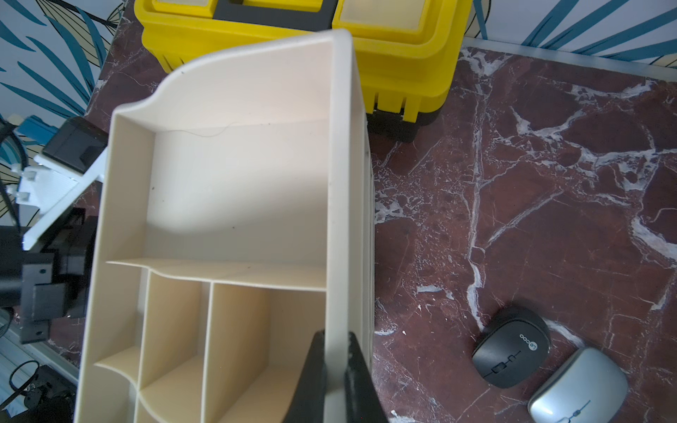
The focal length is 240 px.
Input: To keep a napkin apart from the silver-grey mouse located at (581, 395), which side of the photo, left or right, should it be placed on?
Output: left
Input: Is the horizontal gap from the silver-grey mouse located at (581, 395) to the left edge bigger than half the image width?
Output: yes
